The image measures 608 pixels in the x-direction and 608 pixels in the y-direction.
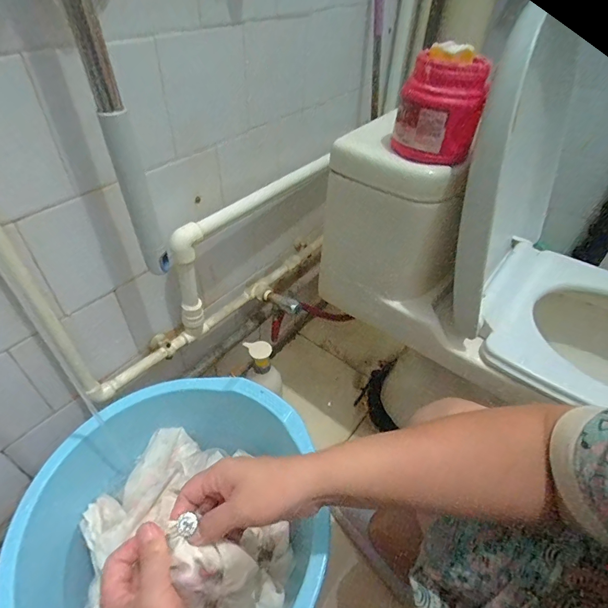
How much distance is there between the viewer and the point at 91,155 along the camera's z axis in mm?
461

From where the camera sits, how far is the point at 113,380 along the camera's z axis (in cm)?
62.2

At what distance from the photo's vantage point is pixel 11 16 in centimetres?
34.8

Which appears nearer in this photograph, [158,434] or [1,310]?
[1,310]

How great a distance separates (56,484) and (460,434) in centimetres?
47.9

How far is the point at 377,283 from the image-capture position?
2.079 ft

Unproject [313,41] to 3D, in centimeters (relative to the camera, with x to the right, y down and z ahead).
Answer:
(1.9, -55.6, 81.6)

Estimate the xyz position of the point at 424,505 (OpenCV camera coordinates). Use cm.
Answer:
(9.6, 16.0, 30.6)

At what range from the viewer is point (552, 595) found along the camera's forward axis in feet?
1.069

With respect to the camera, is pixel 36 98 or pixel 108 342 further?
pixel 108 342

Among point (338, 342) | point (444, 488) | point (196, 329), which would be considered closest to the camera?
point (444, 488)

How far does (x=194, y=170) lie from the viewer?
58.6 cm

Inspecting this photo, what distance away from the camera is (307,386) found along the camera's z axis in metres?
1.016

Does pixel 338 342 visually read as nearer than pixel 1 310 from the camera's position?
No

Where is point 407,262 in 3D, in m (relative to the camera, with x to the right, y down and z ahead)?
(0.158, -0.063, 0.589)

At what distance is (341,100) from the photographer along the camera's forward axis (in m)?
0.896

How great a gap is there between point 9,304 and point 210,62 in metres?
0.414

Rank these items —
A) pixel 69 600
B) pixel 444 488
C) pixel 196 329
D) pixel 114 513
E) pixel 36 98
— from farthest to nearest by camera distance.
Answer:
pixel 196 329, pixel 114 513, pixel 69 600, pixel 36 98, pixel 444 488

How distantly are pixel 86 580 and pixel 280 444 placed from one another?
28.4cm

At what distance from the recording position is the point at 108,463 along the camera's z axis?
1.804 feet

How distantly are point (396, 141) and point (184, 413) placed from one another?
0.490 metres

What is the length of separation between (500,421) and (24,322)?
55.1 centimetres

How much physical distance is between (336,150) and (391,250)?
16.8 cm
